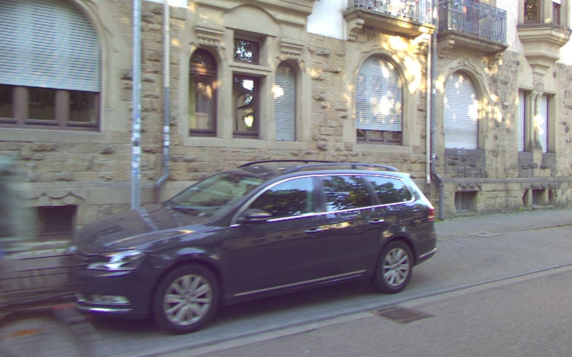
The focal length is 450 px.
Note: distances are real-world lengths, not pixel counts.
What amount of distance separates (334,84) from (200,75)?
9.83 feet

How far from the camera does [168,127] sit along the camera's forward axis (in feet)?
25.4

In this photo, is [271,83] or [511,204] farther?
[511,204]

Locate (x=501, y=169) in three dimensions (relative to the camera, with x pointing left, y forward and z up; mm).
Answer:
(-6352, 13974, 281)

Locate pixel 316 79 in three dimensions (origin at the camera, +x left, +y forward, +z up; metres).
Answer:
(-0.65, 9.71, 2.05)

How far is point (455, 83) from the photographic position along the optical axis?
1298 cm

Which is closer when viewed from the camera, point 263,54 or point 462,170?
point 263,54

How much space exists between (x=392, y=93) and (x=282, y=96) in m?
3.35

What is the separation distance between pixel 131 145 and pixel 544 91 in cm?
1431

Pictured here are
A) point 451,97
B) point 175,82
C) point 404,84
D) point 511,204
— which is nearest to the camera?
point 175,82

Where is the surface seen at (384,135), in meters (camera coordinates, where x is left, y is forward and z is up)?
(-2.42, 11.37, 1.03)

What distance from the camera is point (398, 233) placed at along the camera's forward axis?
5960mm

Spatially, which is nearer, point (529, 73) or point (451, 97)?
point (451, 97)

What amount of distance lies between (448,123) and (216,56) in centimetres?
732

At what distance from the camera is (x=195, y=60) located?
877 cm

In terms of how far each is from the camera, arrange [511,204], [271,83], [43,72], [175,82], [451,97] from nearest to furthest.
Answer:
[43,72]
[175,82]
[271,83]
[451,97]
[511,204]

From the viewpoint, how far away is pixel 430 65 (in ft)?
38.6

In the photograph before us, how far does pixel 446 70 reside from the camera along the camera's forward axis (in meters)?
12.4

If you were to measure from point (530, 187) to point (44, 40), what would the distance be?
14610mm

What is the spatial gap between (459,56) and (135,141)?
9430mm

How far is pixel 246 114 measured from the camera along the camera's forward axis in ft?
37.4

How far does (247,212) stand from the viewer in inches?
168

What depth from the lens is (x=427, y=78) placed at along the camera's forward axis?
11.8 m
